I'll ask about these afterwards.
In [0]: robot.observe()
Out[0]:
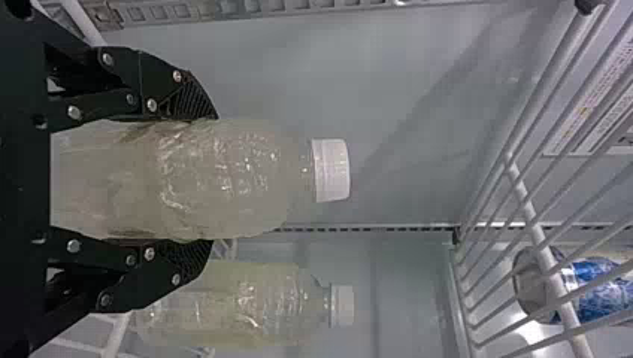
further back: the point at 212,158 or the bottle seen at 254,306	the bottle seen at 254,306
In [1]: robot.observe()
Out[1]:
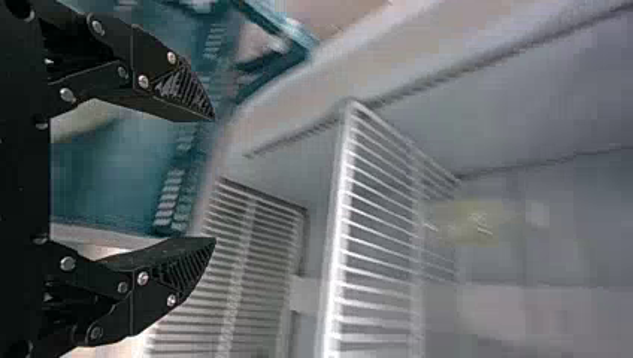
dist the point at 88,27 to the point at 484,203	17.4 inches
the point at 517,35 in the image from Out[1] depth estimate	11.9 inches
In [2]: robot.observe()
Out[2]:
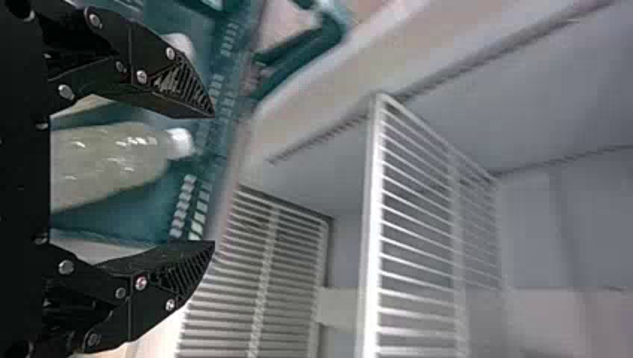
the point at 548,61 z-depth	12.9 inches
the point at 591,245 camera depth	18.4 inches
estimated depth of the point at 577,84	13.9 inches
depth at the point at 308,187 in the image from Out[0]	6.4 inches
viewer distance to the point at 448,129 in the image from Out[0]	10.3 inches
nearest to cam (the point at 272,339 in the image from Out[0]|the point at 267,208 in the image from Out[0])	the point at 267,208 in the image from Out[0]
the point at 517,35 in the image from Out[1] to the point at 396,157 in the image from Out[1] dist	10.7 inches
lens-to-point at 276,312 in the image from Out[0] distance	8.7 inches
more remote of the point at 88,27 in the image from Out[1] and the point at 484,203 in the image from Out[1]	the point at 484,203 in the image from Out[1]
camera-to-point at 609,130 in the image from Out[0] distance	10.0 inches
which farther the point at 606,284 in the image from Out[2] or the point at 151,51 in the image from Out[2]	the point at 606,284 in the image from Out[2]
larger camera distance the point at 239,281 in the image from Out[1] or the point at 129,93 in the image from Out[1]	the point at 239,281 in the image from Out[1]
